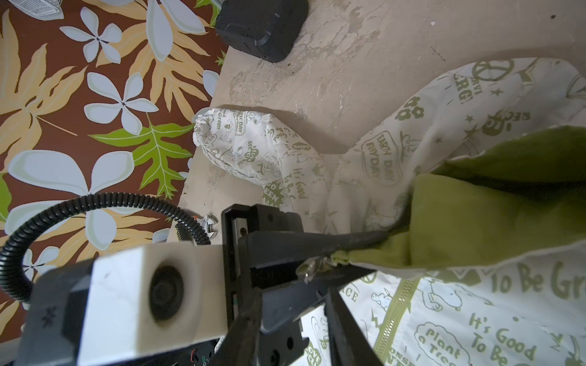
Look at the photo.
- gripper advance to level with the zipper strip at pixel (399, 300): 10 cm.
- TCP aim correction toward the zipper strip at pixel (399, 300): Right: 13 cm, down: 14 cm.
